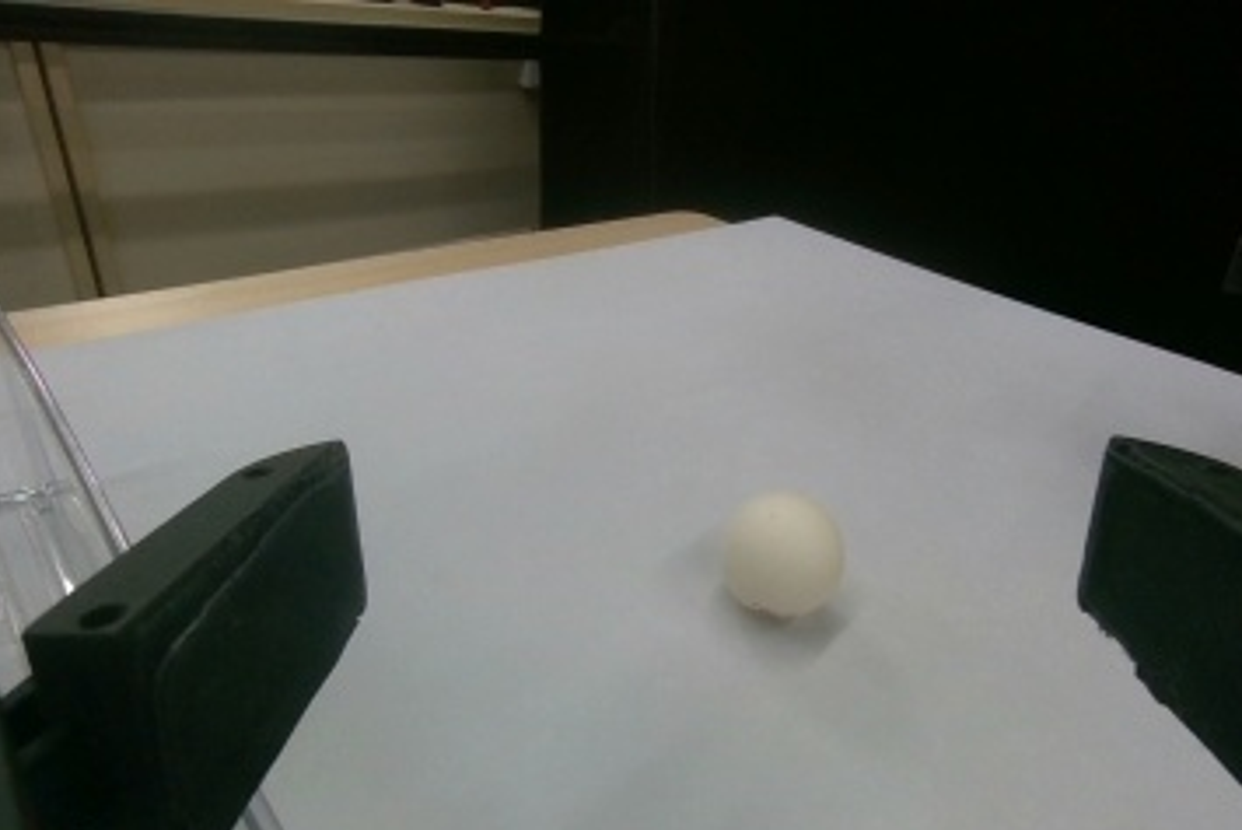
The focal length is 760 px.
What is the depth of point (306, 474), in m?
0.078
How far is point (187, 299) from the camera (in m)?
0.451
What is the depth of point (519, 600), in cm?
24.3
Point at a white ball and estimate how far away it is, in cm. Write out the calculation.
Position in the image: (785, 548)
Edge pixels: (783, 495), (783, 618)
Size in pixels = 618 − 495 = 123 px
True size ≈ 3.7 cm
Distance = focal length × true size ÷ size in pixels = 760 × 3.7 ÷ 123 = 22.9 cm
